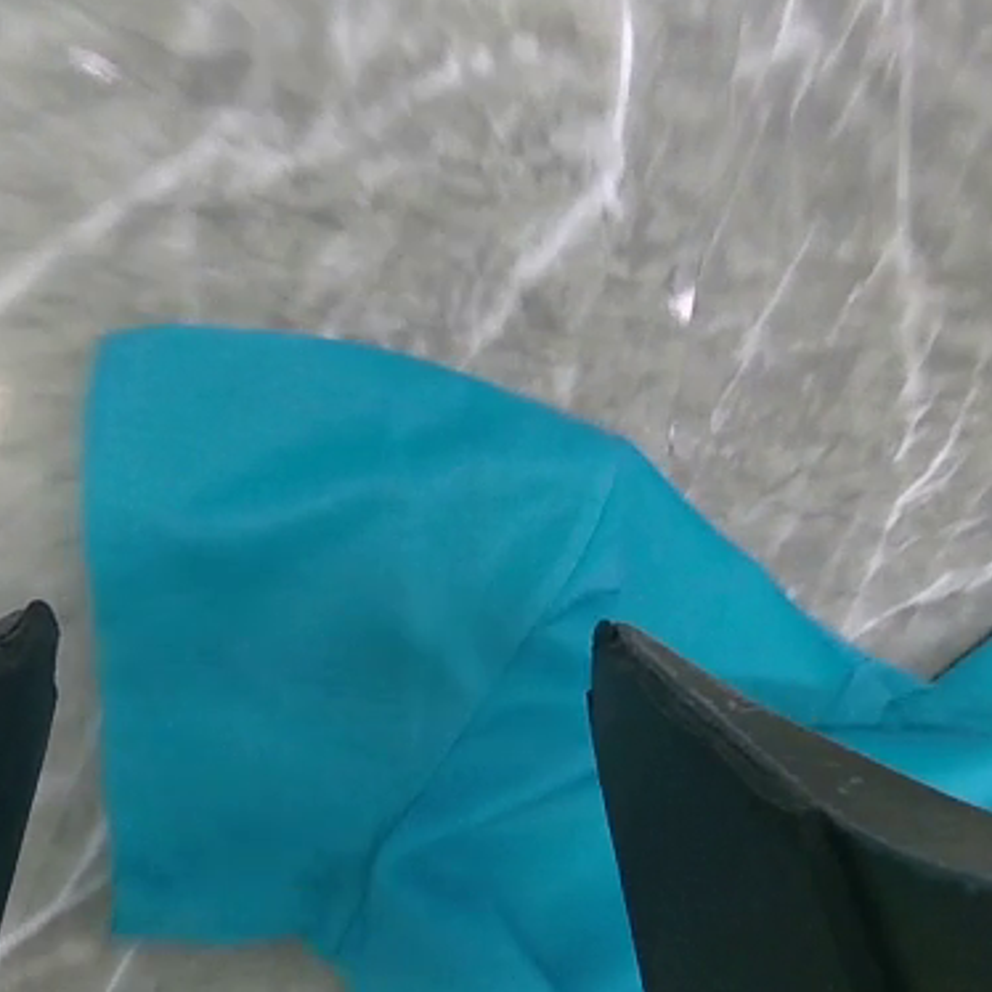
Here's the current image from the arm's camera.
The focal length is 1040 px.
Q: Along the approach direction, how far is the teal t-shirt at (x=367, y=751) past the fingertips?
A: Approx. 3.7 centimetres.
